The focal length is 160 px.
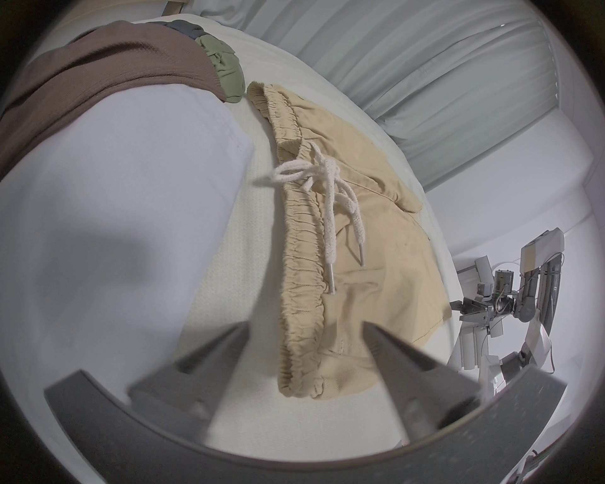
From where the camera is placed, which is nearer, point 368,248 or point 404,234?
point 368,248

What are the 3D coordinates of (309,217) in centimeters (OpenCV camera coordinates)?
(0.5, -1.9, 12.1)

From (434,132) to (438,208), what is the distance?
3.141 ft

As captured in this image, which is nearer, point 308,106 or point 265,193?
point 265,193

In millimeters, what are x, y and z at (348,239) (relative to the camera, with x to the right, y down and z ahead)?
(39, -3, 135)

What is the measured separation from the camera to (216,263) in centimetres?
8.3

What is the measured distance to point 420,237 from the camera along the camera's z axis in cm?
31.5

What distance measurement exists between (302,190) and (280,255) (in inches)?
2.16

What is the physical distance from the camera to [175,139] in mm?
61

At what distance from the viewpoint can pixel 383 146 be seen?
0.571m

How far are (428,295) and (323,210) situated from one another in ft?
0.898

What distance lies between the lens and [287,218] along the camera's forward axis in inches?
4.47

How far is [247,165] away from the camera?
0.117m

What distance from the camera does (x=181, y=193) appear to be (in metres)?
0.062

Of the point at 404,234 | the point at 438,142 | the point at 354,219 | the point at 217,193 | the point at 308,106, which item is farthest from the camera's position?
the point at 438,142

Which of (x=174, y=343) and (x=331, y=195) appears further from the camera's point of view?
(x=331, y=195)

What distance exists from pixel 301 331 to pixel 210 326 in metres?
0.047

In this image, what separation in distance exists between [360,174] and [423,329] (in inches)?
9.64

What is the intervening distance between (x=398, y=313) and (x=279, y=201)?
0.167 metres

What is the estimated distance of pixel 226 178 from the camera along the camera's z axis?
92 mm

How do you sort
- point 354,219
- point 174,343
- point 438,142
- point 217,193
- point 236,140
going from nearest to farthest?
point 174,343
point 217,193
point 236,140
point 354,219
point 438,142

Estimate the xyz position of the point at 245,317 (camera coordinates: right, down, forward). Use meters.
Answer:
(-0.030, 0.040, 0.080)

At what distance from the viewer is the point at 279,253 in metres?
0.110
